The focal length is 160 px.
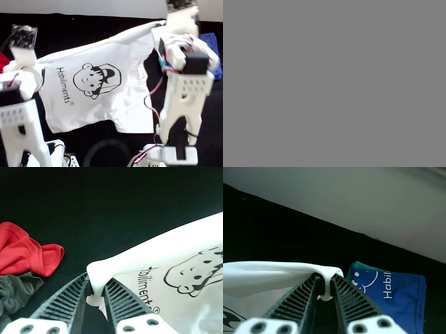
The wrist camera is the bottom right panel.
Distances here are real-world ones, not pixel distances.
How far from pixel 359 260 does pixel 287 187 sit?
278mm

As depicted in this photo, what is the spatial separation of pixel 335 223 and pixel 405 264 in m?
0.241

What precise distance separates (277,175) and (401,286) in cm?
40.5

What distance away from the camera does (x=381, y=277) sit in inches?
14.37

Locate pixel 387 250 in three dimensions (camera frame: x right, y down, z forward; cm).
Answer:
(16.5, 0.6, 48.3)

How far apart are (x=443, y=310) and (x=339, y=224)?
37.4cm

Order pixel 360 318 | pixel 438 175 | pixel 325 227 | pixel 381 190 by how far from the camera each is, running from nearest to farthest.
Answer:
1. pixel 360 318
2. pixel 438 175
3. pixel 381 190
4. pixel 325 227

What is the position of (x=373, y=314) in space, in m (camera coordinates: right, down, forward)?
(0.022, 0.036, 0.085)

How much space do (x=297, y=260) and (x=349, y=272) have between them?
0.441 ft

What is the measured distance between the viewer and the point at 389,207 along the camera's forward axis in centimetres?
40.7

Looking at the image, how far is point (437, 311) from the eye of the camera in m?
0.413

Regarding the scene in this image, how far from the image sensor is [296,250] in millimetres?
413

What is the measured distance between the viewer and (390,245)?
0.496 meters

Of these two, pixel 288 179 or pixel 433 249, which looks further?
pixel 433 249

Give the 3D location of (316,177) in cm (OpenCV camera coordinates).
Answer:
(-4.1, -17.2, 38.8)

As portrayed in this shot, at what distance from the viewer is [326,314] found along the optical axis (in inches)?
13.82

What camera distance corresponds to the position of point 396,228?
457mm

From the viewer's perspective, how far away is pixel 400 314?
1.112 feet

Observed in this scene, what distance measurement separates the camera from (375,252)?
46.8 cm

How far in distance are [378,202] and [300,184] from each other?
0.204m

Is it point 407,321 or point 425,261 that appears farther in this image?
point 425,261

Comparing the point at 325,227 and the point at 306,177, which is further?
the point at 325,227

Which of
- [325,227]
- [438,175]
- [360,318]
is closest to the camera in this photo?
[360,318]
